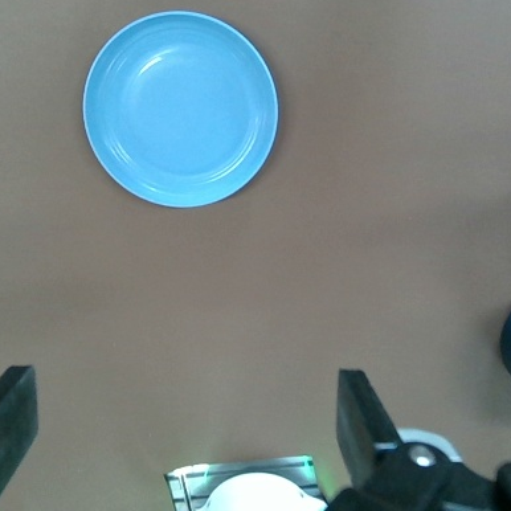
offset to the blue plate at 182,110, gripper frame: left: 3 centimeters, up: 10 centimeters, forward: 39 centimeters
